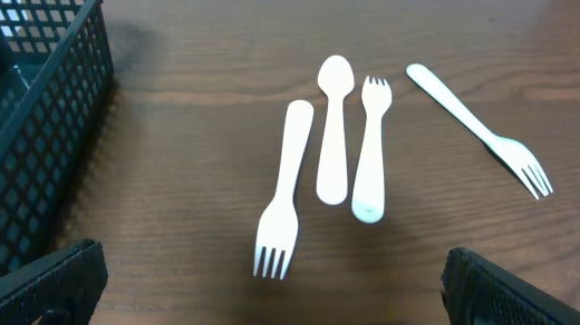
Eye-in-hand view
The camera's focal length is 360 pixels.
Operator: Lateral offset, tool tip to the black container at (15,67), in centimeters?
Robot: left: 23.9cm
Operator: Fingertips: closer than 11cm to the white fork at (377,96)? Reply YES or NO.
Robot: NO
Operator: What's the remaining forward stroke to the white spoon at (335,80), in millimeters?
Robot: 260mm
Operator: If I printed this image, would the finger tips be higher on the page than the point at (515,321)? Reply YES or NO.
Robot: YES
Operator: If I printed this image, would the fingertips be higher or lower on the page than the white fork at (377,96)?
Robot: lower
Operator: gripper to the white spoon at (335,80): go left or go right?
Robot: right
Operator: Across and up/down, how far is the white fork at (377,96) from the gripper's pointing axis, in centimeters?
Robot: right: 9.5cm and down: 2.9cm
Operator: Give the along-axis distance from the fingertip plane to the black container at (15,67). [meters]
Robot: 0.256m
